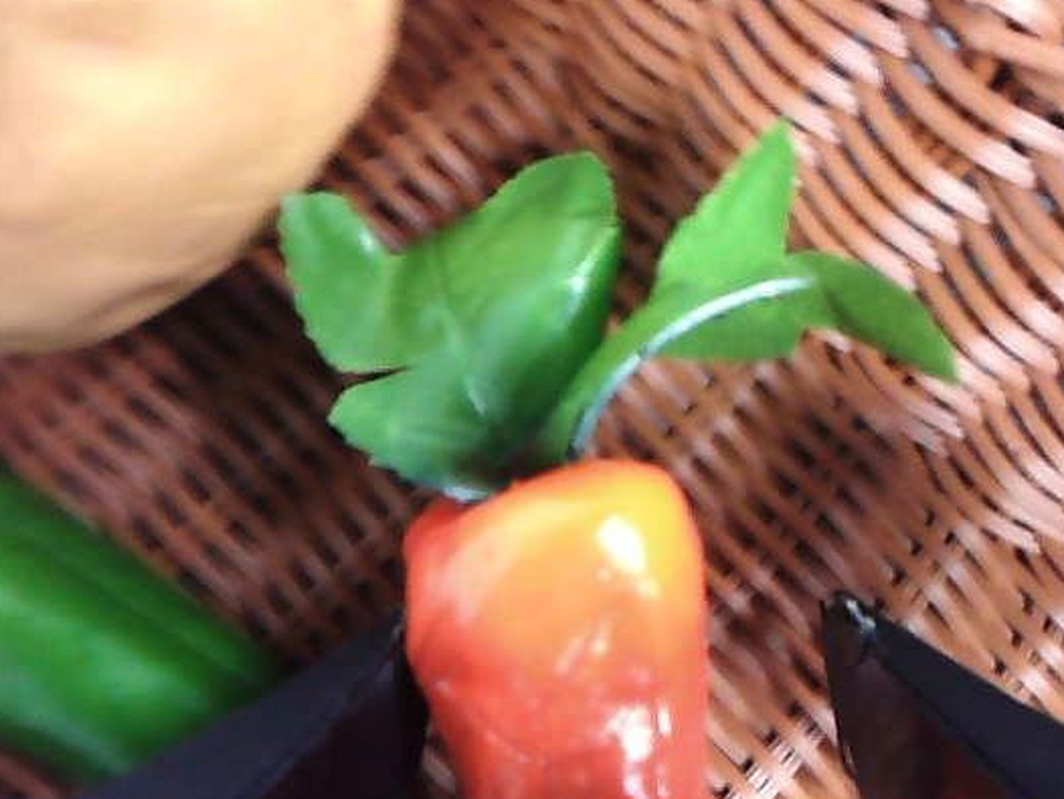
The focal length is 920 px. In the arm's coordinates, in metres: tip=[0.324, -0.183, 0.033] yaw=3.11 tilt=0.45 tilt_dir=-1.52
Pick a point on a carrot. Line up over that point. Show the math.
Carrot: pixel (565, 700)
Where the gripper would land: (635, 616)
Offset right in the image ≈ -0.005 m
Offset up in the image ≈ -0.003 m
Image right, in the arm's axes = (cos(yaw), sin(yaw)) = (cos(3.11), sin(3.11)) = (-1.000, 0.032)
Image up, in the arm's axes = (-sin(yaw), cos(yaw)) = (-0.032, -1.000)
Move = offset right × image right + offset up × image up = -0.005 × (-1.000, 0.032) + (-0.003) × (-0.032, -1.000) = (0.005, 0.003) m
Goal = tip + move = (0.324, -0.183) + (0.005, 0.003) = (0.329, -0.180) m
Distance to move = √(0.005² + 0.003²) = 0.006 m
Lined up before moving (within 0.02 m)? 0.006 < 0.02, so yes
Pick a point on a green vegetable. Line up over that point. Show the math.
Green vegetable: pixel (90, 644)
Where the gripper would land: (635, 616)
Offset right in the image ≈ -0.067 m
Offset up in the image ≈ 0.001 m
Image right, in the arm's axes = (cos(yaw), sin(yaw)) = (cos(3.11), sin(3.11)) = (-1.000, 0.032)
Image up, in the arm's axes = (-sin(yaw), cos(yaw)) = (-0.032, -1.000)
Move = offset right × image right + offset up × image up = -0.067 × (-1.000, 0.032) + 0.001 × (-0.032, -1.000) = (0.067, -0.003) m
Goal = tip + move = (0.324, -0.183) + (0.067, -0.003) = (0.391, -0.186) m
Distance to move = √(0.067² + (-0.003)²) = 0.067 m
Lined up before moving (within 0.02 m)? 0.067 ≥ 0.02, so no
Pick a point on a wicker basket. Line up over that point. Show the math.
Wicker basket: pixel (1020, 320)
Where the gripper would land: (635, 616)
Offset right in the image ≈ 0.053 m
Offset up in the image ≈ 0.042 m
Image right, in the arm's axes = (cos(yaw), sin(yaw)) = (cos(3.11), sin(3.11)) = (-1.000, 0.032)
Image up, in the arm's axes = (-sin(yaw), cos(yaw)) = (-0.032, -1.000)
Move = offset right × image right + offset up × image up = 0.053 × (-1.000, 0.032) + 0.042 × (-0.032, -1.000) = (-0.054, -0.040) m
Goal = tip + move = (0.324, -0.183) + (-0.054, -0.040) = (0.270, -0.223) m
Distance to move = √((-0.054)² + (-0.040)²) = 0.067 m
Lined up before moving (within 0.02 m)? 0.067 ≥ 0.02, so no
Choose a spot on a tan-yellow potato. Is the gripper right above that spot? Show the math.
Tan-yellow potato: pixel (152, 116)
Where the gripper would land: (635, 616)
Offset right in the image ≈ -0.049 m
Offset up in the image ≈ 0.059 m
Image right, in the arm's axes = (cos(yaw), sin(yaw)) = (cos(3.11), sin(3.11)) = (-1.000, 0.032)
Image up, in the arm's axes = (-sin(yaw), cos(yaw)) = (-0.032, -1.000)
Move = offset right × image right + offset up × image up = -0.049 × (-1.000, 0.032) + 0.059 × (-0.032, -1.000) = (0.047, -0.061) m
Goal = tip + move = (0.324, -0.183) + (0.047, -0.061) = (0.371, -0.244) m
Distance to move = √(0.047² + (-0.061)²) = 0.077 m
Lined up (within 0.02 m)? 0.077 ≥ 0.02, so no
